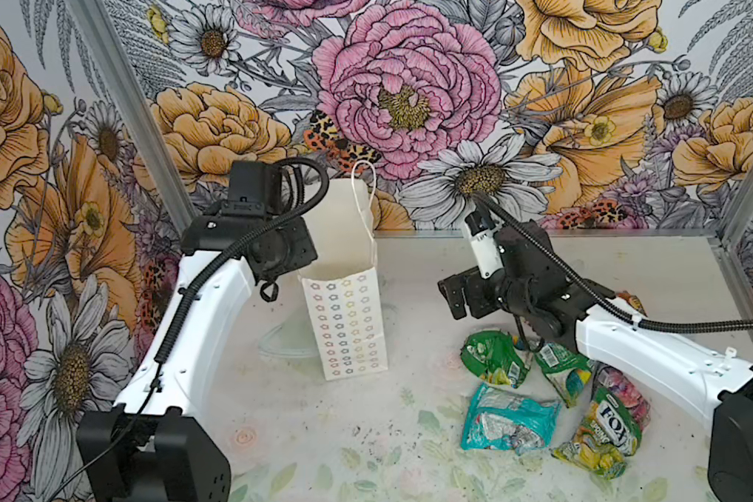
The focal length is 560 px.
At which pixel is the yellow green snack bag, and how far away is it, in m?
(616, 417), 0.850 m
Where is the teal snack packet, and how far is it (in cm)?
(496, 419), 90.0 cm
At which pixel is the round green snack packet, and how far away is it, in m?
(490, 354), 0.971 m
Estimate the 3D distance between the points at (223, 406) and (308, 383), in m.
0.147
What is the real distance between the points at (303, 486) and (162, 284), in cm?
54.2
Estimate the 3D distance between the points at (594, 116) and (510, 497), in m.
0.697
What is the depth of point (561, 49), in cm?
96.2
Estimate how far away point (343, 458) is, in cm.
91.4
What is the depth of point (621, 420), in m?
0.850
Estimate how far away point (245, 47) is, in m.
0.947
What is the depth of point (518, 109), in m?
1.046
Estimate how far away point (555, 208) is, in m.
1.237
